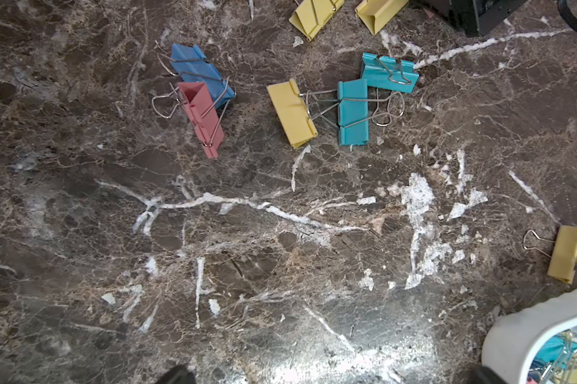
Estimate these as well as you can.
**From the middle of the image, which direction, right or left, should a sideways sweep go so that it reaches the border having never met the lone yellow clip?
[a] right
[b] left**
b

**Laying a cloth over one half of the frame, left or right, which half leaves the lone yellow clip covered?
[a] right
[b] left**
a

